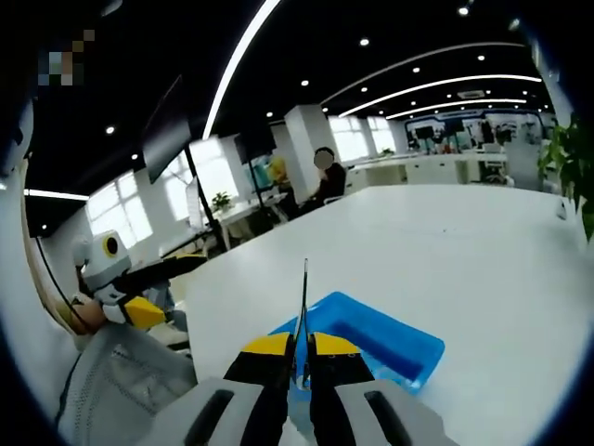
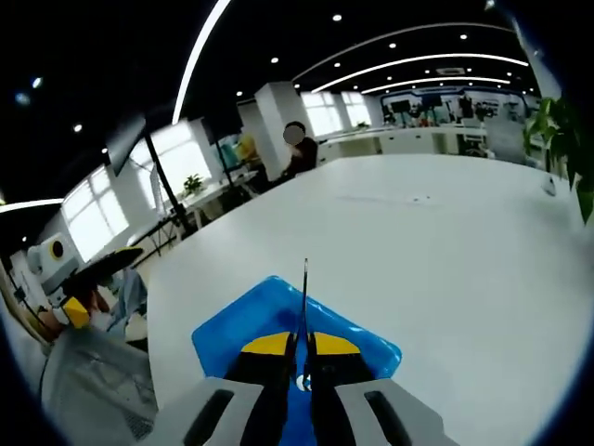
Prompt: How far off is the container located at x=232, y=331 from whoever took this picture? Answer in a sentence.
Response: That's 19.6 centimetres.

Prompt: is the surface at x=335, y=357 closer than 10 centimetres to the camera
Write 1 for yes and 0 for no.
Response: 1

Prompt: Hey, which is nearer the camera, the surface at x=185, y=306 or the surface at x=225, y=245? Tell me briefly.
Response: The surface at x=185, y=306, it seems.

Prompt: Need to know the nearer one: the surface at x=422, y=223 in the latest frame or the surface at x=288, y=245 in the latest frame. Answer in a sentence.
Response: It looks like the surface at x=422, y=223 in the latest frame is nearer.

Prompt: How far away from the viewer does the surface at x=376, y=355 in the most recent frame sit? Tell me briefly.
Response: 11.4 centimetres or so.

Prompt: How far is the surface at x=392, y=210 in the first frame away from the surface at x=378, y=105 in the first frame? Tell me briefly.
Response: Just about 578.0 centimetres.

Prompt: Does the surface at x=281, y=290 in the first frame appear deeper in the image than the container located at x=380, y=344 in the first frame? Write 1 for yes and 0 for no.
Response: 1

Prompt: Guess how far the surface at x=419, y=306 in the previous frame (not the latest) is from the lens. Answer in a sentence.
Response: That's 23.7 centimetres.

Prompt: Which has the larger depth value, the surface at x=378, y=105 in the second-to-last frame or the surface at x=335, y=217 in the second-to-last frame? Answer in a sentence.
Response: The surface at x=378, y=105 in the second-to-last frame lies farther out.

